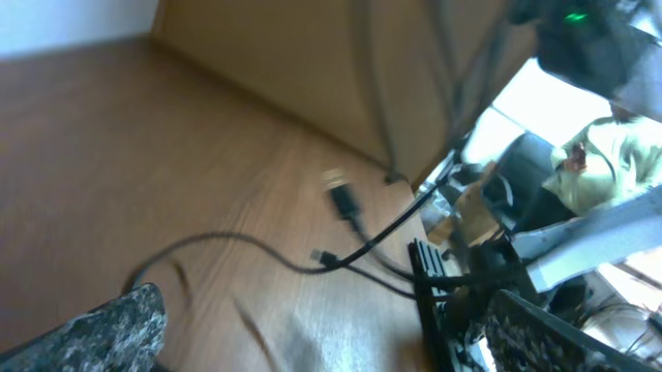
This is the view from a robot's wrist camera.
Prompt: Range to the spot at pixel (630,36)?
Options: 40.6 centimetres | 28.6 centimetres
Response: 28.6 centimetres

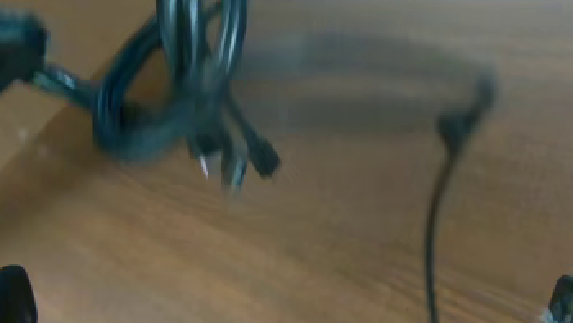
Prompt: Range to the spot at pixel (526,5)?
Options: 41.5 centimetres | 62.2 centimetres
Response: 62.2 centimetres

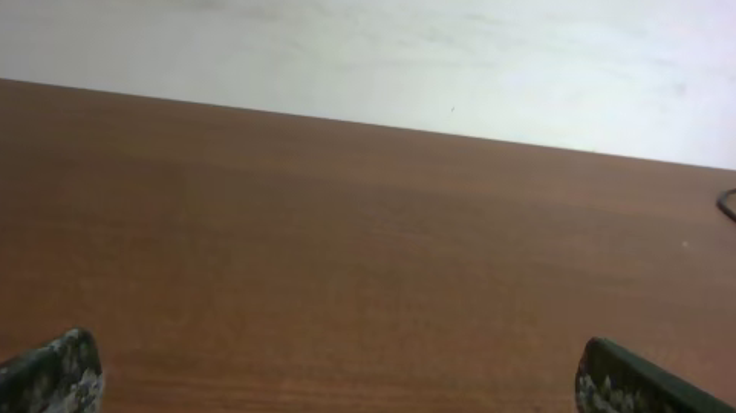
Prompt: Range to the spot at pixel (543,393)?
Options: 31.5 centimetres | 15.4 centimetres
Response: 31.5 centimetres

